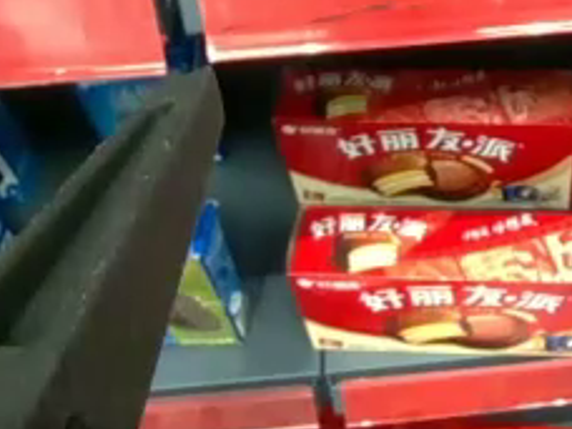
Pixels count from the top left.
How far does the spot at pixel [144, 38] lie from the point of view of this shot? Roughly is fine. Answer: 33 centimeters
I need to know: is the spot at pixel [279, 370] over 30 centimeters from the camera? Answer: yes
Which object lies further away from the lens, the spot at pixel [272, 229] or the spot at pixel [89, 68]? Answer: the spot at pixel [272, 229]
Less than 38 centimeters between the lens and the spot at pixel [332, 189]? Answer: no
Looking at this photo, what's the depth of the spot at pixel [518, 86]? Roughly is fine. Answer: 67 centimeters
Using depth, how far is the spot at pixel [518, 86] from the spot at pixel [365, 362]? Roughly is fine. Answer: 27 centimeters
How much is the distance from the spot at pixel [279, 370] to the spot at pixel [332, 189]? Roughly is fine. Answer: 16 centimeters
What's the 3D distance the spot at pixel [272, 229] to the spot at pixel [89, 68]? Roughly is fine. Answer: 48 centimeters
